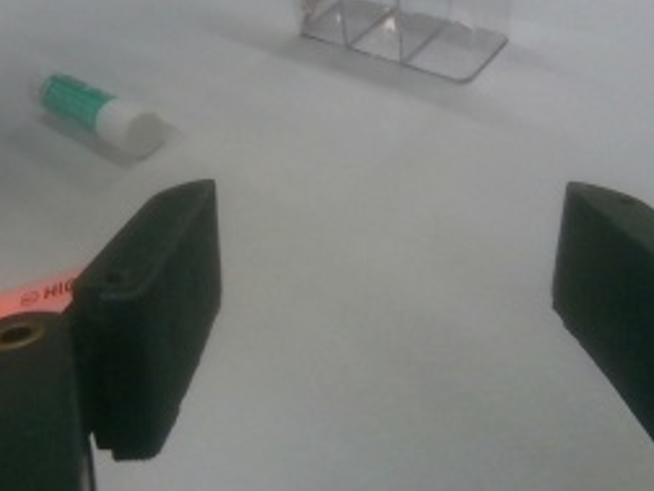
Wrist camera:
The width across the glue stick seen at (128, 128) works out to 0.9 in.
The z-distance from the camera to the glue stick seen at (128, 128) is 11.4 in.
